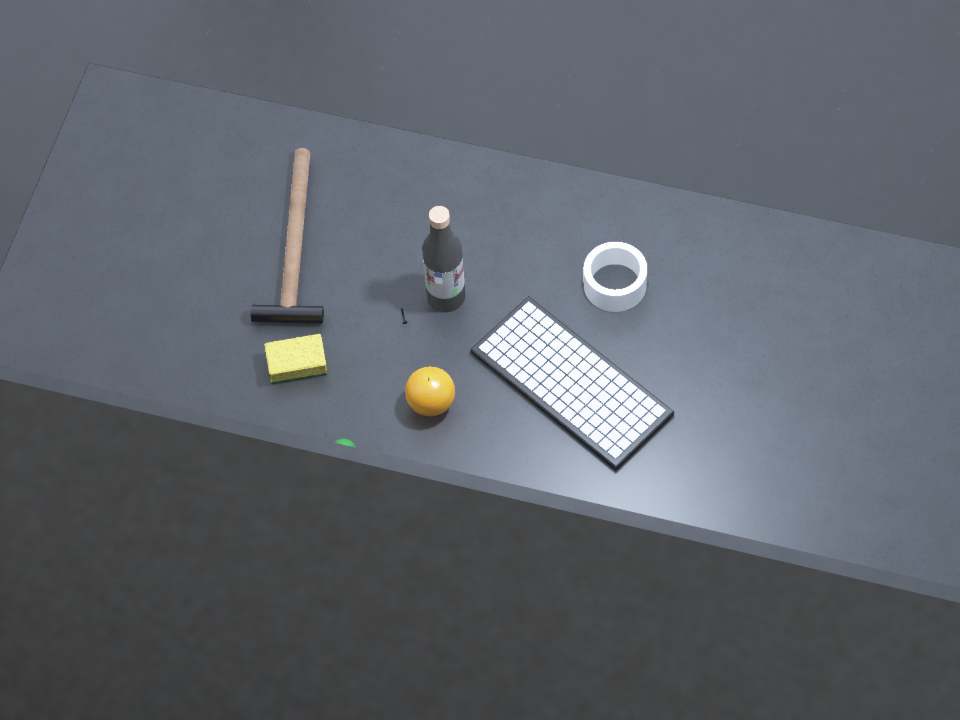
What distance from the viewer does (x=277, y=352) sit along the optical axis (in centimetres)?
421.1

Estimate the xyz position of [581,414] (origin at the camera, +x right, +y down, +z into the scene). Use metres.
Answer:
(0.152, 0.082, 4.158)

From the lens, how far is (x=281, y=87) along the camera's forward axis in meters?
5.595

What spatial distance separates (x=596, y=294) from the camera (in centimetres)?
424.0

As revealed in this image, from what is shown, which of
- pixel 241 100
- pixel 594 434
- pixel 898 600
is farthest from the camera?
pixel 241 100

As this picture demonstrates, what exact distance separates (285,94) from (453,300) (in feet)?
4.760

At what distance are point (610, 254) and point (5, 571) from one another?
3.424ft

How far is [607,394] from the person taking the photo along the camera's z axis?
4173 millimetres

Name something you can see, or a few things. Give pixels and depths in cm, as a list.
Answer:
- keyboard (572,383): 418.5 cm

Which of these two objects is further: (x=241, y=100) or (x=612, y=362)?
(x=241, y=100)

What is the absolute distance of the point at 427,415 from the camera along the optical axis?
4158mm

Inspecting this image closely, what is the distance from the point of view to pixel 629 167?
5.469 meters

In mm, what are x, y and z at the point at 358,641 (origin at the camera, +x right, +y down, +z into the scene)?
(-178, 412, 4048)

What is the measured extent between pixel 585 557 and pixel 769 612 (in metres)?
0.248

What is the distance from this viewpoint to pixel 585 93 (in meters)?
5.562

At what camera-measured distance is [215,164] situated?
4428mm

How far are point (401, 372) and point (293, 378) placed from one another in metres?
0.165

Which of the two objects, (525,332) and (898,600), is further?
(525,332)
